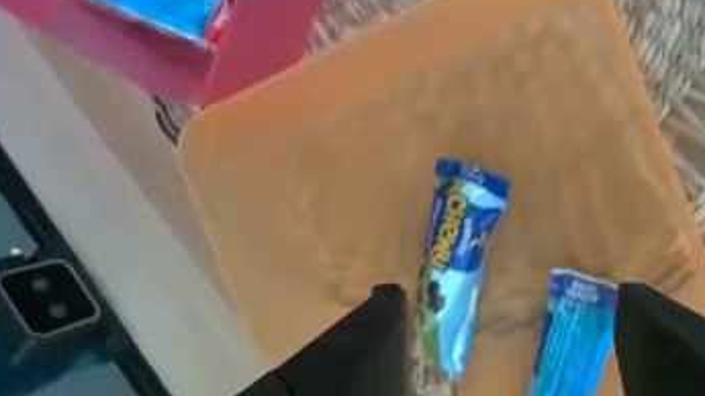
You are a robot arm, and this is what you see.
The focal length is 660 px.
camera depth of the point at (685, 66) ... 26.4 cm
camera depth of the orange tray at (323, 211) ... 34.5 cm
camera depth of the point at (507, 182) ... 28.1 cm
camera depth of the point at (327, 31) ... 33.6 cm
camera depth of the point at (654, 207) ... 27.3 cm
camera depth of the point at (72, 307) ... 39.8 cm
